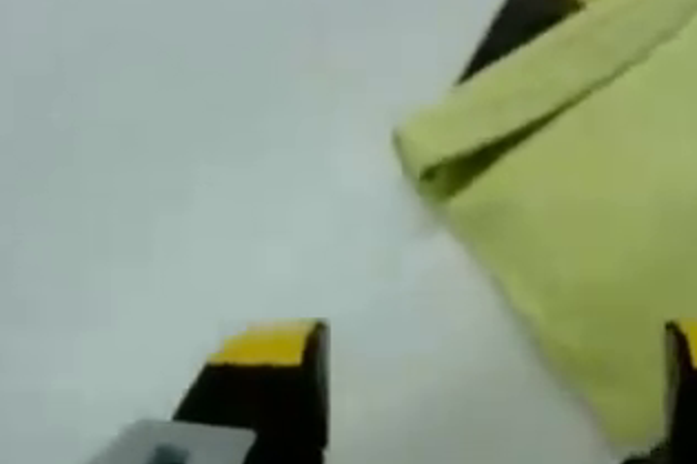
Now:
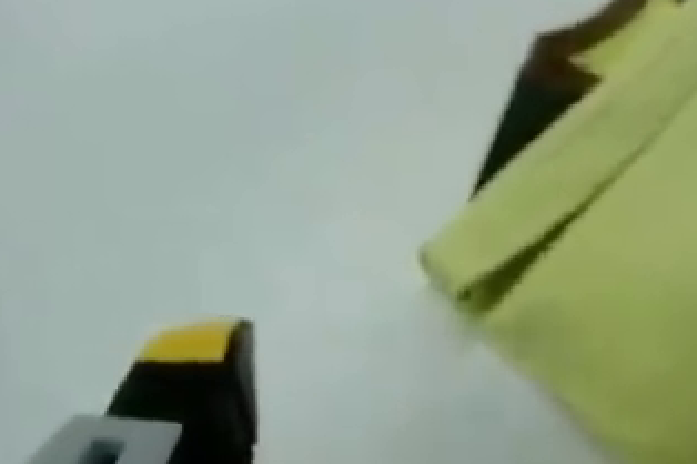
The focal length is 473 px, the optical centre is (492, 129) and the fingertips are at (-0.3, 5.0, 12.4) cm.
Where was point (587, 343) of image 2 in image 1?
[539, 240]
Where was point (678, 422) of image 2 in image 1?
[621, 340]
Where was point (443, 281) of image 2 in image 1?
[409, 162]
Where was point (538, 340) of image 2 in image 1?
[493, 230]
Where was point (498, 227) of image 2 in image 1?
[464, 123]
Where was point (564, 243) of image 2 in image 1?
[530, 146]
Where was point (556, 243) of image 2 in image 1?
[521, 144]
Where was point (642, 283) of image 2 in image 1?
[600, 194]
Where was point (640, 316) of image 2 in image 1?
[594, 225]
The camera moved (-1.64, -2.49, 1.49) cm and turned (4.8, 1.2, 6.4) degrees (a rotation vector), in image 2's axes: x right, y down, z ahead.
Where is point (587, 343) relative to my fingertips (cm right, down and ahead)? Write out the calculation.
In image 1: (539, 240)
Lens distortion: too large to triangulate
Depth by eye ~ 17.4 cm
Right of the camera ~ 3.8 cm
Down from the camera ~ 8.6 cm
From the fingertips = (right, down, depth) - fingertips = (3.8, 8.6, 17.4) - (-0.3, 5.0, 12.4) = (4.1, 3.6, 5.0) cm
Is that point where the fingertips would close? no
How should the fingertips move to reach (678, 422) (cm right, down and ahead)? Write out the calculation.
In image 1: (621, 340)
Lens distortion: too large to triangulate
Depth by eye ~ 15.3 cm
Right of the camera ~ 7.5 cm
Down from the camera ~ 11.8 cm
From the fingertips = (right, down, depth) - fingertips = (7.5, 11.8, 15.3) - (-0.3, 5.0, 12.4) = (7.8, 6.8, 2.9) cm
Is that point where the fingertips would close? no
